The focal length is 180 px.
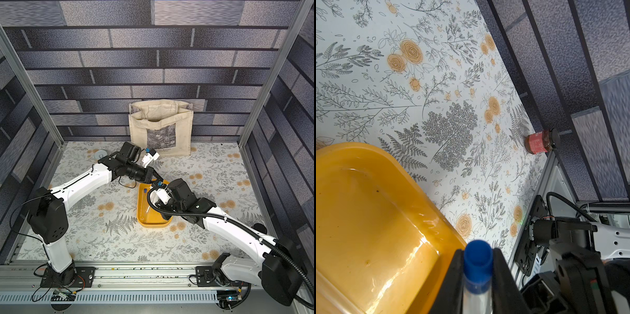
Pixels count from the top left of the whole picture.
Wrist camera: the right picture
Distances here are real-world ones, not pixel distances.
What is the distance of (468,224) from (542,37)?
1.610 feet

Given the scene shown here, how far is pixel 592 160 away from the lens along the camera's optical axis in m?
0.61

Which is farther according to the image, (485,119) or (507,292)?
(485,119)

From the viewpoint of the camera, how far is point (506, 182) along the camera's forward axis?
1.430 feet

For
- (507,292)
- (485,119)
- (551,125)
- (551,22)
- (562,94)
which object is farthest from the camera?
(551,125)

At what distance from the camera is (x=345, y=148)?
0.549 ft

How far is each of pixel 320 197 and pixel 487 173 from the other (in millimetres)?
279

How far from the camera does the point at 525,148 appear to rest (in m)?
0.52

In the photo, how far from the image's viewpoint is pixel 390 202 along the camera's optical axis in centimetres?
24.4

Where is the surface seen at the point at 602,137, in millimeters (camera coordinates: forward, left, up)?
(546, -406, 59)

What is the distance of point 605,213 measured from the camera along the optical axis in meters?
0.68

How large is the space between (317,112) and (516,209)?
1.359 feet

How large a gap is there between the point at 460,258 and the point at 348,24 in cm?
31.4

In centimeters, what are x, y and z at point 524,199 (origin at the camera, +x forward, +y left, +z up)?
(47.9, -14.1, -10.9)

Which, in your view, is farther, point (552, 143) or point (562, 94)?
point (562, 94)

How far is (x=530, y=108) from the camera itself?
604 millimetres

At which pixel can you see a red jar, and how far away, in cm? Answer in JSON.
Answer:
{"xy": [542, 141], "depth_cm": 47.6}

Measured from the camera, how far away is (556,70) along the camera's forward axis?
1.660 feet
